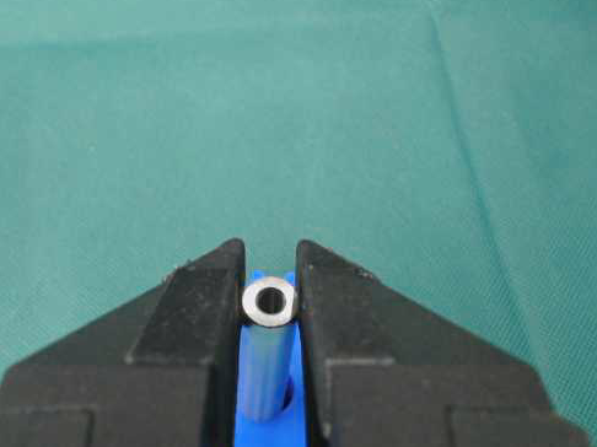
Q: Give me the range from the camera to pixel 553,14. [cm] No need to be exact. Digits only.
A: 33
Q: How far is pixel 546,349 from where the picture was taken in cm? No need to be exact. Digits only.
A: 25
Q: Do you think pixel 230,251 or pixel 277,399 is closer to the camera?
A: pixel 230,251
Q: Tell me the distance from the camera to pixel 500,82. [cm] No need to be exact. Digits only.
A: 31
Q: So how far away from us is pixel 542,375 in this picture in cm? No need to be exact. Digits only.
A: 25
Q: Please tell me the depth of pixel 553,350 as seen from the camera. [cm] No need to be exact. Digits only.
A: 25
